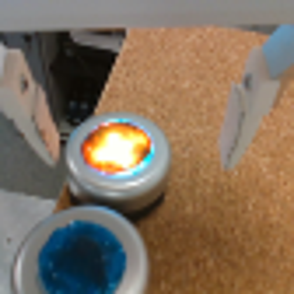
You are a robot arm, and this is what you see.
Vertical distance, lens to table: 21.8 cm
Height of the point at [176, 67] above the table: 0.0 cm
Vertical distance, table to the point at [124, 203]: 2.8 cm
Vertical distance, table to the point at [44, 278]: 4.3 cm
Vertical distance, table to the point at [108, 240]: 4.4 cm
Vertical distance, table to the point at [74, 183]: 2.9 cm
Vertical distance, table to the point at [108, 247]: 4.4 cm
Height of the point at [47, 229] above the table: 4.1 cm
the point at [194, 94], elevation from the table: 0.0 cm
